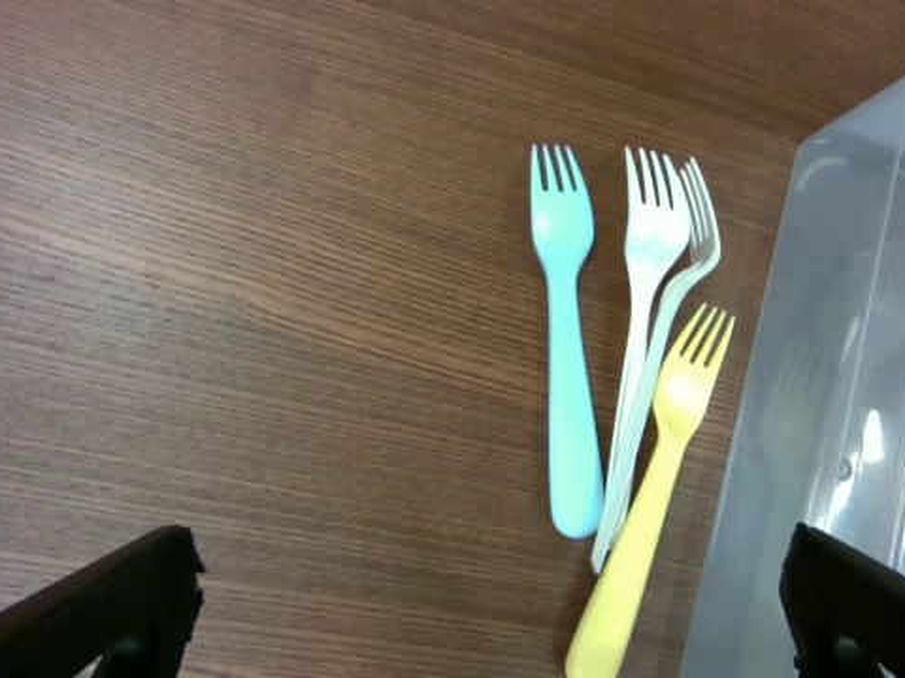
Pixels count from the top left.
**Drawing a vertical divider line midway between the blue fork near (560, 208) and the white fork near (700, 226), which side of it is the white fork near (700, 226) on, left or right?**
right

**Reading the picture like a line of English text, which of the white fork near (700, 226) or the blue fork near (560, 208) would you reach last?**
the white fork

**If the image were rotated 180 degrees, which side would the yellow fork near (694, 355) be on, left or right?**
left

